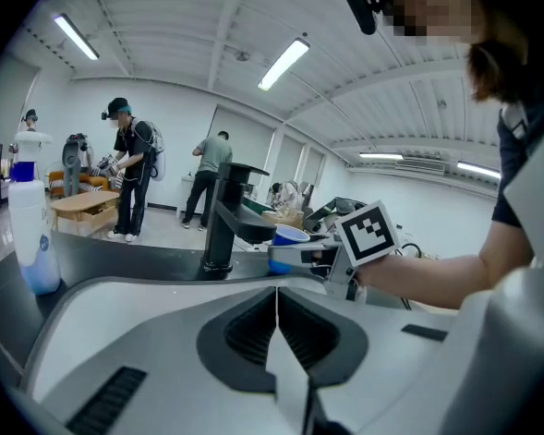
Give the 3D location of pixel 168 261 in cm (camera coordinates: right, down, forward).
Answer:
(-18.4, 7.8, 21.0)

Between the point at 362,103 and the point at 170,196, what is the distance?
4.288 meters

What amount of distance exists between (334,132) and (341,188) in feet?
7.084

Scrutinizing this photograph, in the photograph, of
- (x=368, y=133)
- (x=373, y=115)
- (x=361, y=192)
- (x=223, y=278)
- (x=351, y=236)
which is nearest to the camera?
(x=351, y=236)

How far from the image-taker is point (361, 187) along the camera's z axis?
14.224ft

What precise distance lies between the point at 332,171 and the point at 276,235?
494.0 cm

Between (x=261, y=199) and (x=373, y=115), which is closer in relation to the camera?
(x=373, y=115)

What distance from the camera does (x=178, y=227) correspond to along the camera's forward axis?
6.759 feet

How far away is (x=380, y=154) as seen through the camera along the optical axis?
9.203ft

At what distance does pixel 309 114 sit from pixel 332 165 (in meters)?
2.066

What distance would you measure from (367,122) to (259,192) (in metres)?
3.121

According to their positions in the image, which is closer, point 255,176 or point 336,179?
point 255,176

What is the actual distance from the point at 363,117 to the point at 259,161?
265.1 cm

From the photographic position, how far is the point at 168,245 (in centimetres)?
150.0

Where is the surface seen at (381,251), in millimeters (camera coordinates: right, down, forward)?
(134, 41, 142)

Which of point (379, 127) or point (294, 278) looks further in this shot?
point (379, 127)

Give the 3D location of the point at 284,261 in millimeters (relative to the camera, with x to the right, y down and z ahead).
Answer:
(19, 71, 216)

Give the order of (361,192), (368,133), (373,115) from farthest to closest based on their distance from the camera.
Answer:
(361,192), (368,133), (373,115)

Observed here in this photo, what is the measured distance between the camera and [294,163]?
156.96 inches

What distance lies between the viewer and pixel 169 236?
5.568 ft

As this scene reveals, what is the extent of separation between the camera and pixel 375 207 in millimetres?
149

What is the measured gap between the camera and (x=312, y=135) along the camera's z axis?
3593 mm

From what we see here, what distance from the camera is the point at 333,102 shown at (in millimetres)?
2005
